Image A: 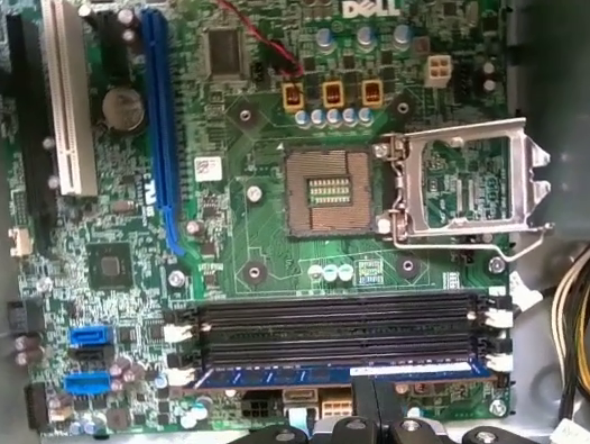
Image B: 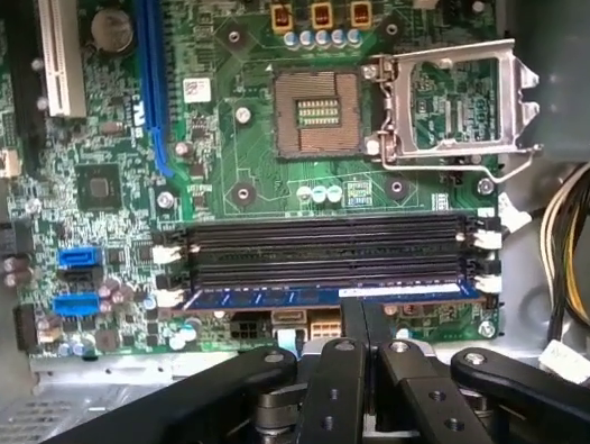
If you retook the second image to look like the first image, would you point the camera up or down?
up
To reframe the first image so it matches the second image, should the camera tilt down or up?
down
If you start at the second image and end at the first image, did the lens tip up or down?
up
